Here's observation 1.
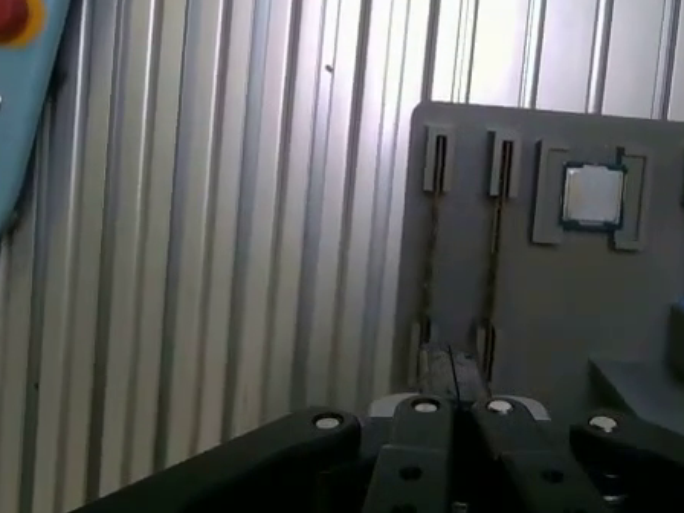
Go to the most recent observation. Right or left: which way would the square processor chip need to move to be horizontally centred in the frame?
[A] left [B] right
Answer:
A
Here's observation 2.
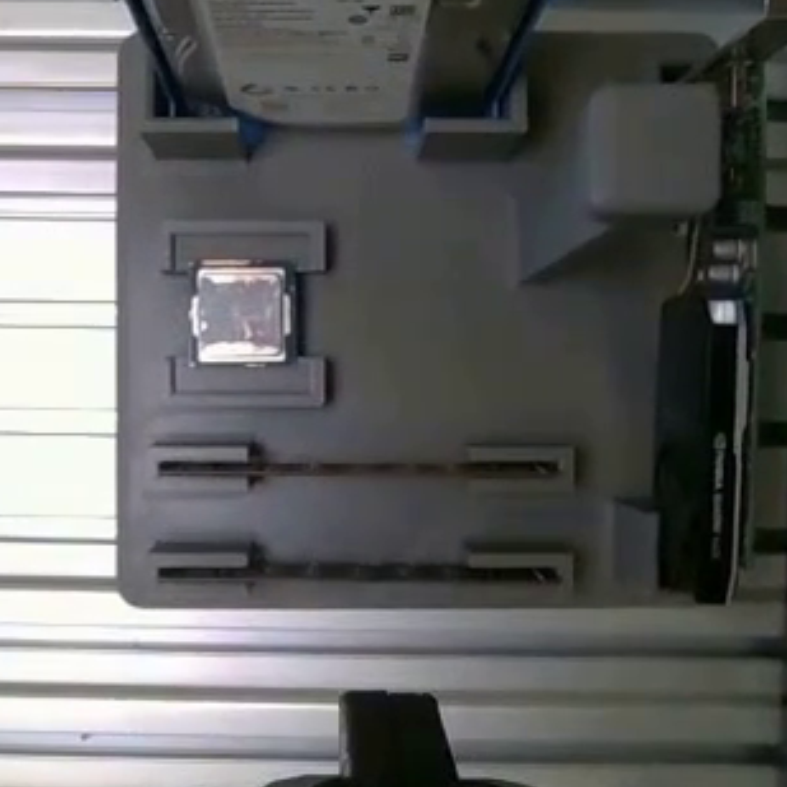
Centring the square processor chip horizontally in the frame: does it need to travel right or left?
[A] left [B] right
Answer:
B
